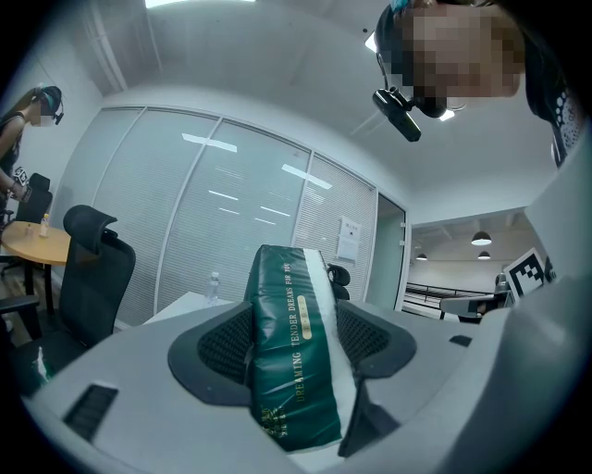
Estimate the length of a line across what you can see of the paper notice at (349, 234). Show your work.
Real size ≈ 46.1 cm
Edges: (346, 259), (351, 220)
Size in the image = √((351 − 346)² + (259 − 220)²) = 39 px
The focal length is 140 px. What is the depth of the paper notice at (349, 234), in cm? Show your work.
Distance from the camera = focal length × real size / size in the image = 140 × 46.1 / 39 = 165.5 cm
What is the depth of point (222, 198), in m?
1.137
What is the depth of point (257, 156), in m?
1.274
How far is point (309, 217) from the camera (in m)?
1.410
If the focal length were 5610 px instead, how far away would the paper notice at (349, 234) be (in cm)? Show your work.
Distance from the camera = focal length × real size / size in the image = 5610 × 46.1 / 39 = 6631.3 cm
